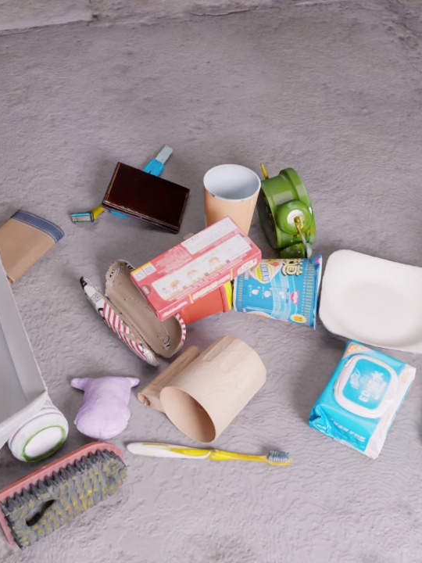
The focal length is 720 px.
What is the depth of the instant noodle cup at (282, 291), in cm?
95.1
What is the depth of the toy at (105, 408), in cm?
83.6
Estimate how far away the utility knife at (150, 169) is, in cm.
114.4
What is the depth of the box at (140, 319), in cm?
92.5
